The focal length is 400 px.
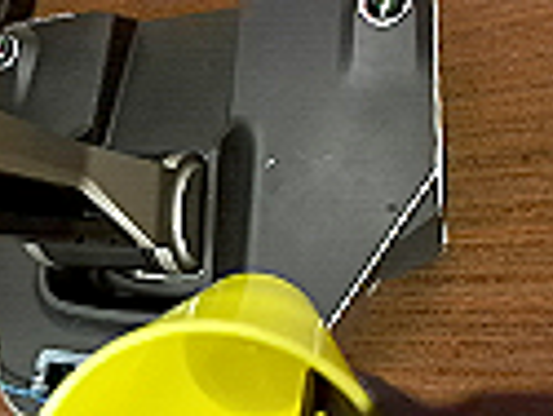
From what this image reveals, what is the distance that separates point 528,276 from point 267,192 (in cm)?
43.8

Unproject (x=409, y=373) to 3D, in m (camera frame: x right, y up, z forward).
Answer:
(0.225, -0.282, 0.678)

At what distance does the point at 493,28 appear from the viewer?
2.154 ft

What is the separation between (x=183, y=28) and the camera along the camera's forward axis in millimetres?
568

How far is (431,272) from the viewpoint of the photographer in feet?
2.034

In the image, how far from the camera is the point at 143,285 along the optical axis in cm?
48.9

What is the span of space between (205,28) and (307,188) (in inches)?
11.57

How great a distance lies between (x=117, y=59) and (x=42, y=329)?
36.7 centimetres

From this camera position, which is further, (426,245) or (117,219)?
(426,245)

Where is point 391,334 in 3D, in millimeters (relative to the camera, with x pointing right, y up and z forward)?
(188, -207, 654)

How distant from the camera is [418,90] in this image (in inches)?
16.63

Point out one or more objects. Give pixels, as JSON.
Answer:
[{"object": "yellow bowl", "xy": [210, 356]}]

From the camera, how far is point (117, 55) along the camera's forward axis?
56.0cm

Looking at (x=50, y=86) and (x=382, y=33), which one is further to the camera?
(x=50, y=86)

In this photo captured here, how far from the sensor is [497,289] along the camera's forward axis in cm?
60.5

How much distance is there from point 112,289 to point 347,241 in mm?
299

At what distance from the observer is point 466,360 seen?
62.9 centimetres

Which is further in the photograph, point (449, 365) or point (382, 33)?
point (449, 365)
